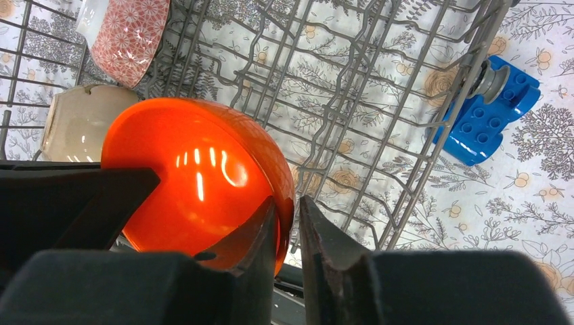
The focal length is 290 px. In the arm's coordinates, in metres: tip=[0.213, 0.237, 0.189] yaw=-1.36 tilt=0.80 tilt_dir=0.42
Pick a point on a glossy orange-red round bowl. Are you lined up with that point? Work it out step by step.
Glossy orange-red round bowl: at (214, 157)
Going straight down, the gripper lands at: (288, 201)
Offset right in the image ≈ -0.054 m
Offset up in the image ≈ 0.021 m
Image right, in the arm's axes = (cos(yaw), sin(yaw)) = (cos(-1.36), sin(-1.36)) = (0.209, -0.978)
Image up, in the arm's axes = (-sin(yaw), cos(yaw)) = (0.978, 0.209)
Move = offset right × image right + offset up × image up = -0.054 × (0.209, -0.978) + 0.021 × (0.978, 0.209) = (0.009, 0.057) m
Target = tip + move = (0.213, 0.237) + (0.009, 0.057) = (0.222, 0.294) m
Distance to move = √(0.009² + 0.057²) = 0.058 m
Lined up (within 0.02 m)? 0.058 ≥ 0.02, so no
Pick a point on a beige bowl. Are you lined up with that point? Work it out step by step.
Beige bowl: at (86, 107)
Going straight down, the gripper lands at: (288, 201)
Offset right in the image ≈ -0.217 m
Offset up in the image ≈ 0.063 m
Image right, in the arm's axes = (cos(yaw), sin(yaw)) = (cos(-1.36), sin(-1.36)) = (0.209, -0.978)
Image up, in the arm's axes = (-sin(yaw), cos(yaw)) = (0.978, 0.209)
Move = offset right × image right + offset up × image up = -0.217 × (0.209, -0.978) + 0.063 × (0.978, 0.209) = (0.016, 0.225) m
Target = tip + move = (0.213, 0.237) + (0.016, 0.225) = (0.229, 0.462) m
Distance to move = √(0.016² + 0.225²) = 0.226 m
Lined up (within 0.02 m)? 0.226 ≥ 0.02, so no
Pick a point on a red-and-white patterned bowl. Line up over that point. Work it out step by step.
Red-and-white patterned bowl: at (120, 24)
Going straight down, the gripper lands at: (288, 201)
Offset right in the image ≈ -0.170 m
Offset up in the image ≈ 0.134 m
Image right, in the arm's axes = (cos(yaw), sin(yaw)) = (cos(-1.36), sin(-1.36)) = (0.209, -0.978)
Image up, in the arm's axes = (-sin(yaw), cos(yaw)) = (0.978, 0.209)
Move = offset right × image right + offset up × image up = -0.170 × (0.209, -0.978) + 0.134 × (0.978, 0.209) = (0.096, 0.194) m
Target = tip + move = (0.213, 0.237) + (0.096, 0.194) = (0.309, 0.431) m
Distance to move = √(0.096² + 0.194²) = 0.216 m
Lined up already (within 0.02 m)? 0.216 ≥ 0.02, so no
